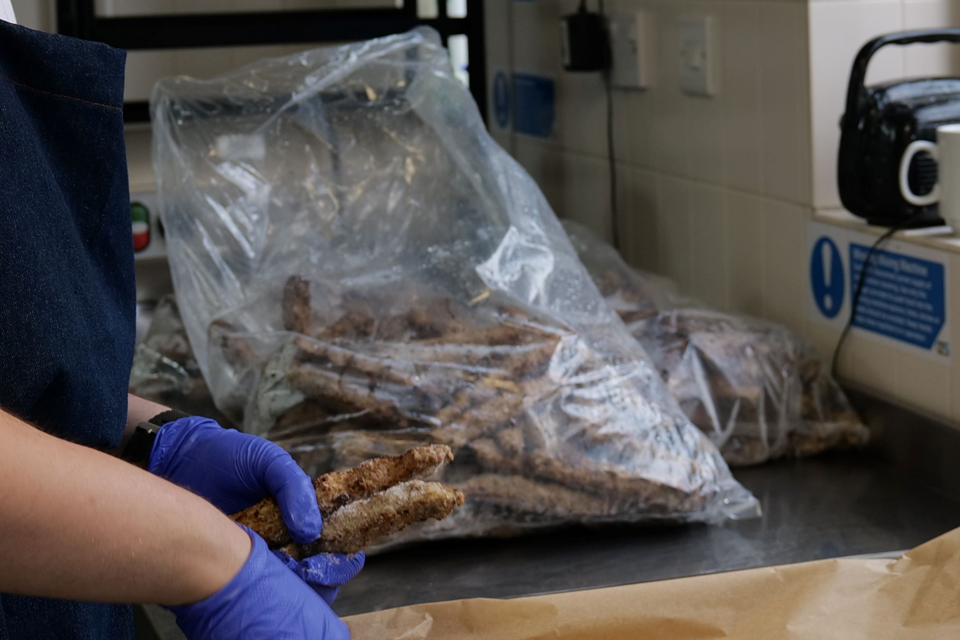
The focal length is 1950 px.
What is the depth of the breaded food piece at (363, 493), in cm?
152.4
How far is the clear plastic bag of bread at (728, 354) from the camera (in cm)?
203.7
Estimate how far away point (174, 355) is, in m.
2.123
